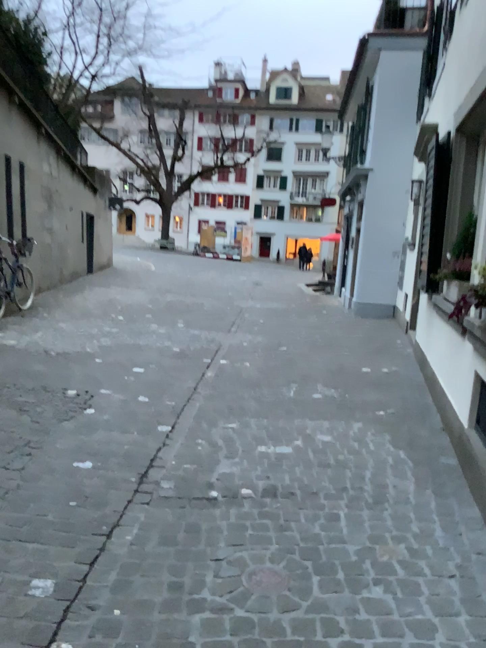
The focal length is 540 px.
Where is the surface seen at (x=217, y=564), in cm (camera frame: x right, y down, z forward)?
(-10, 98, 212)

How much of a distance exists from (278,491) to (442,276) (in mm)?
2577

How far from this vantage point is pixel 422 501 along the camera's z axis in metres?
2.65

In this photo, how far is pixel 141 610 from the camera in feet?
6.08

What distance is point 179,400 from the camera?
425 cm

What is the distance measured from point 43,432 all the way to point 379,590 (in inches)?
90.0

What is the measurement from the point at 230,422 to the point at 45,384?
5.47 ft

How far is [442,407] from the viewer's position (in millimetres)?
4039

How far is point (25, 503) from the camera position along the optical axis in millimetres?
2514

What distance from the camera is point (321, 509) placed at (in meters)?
2.58

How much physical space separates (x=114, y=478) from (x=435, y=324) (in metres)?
3.12

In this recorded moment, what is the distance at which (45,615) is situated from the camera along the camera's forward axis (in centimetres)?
181

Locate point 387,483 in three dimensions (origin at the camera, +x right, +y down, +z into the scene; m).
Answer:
(0.77, 0.89, 2.85)

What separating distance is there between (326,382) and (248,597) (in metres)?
2.94

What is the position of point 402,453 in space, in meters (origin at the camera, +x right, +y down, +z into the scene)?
(0.98, 0.83, 3.28)

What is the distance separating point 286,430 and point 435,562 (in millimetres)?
1606

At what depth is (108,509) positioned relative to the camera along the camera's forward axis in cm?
254

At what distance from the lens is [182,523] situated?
243cm
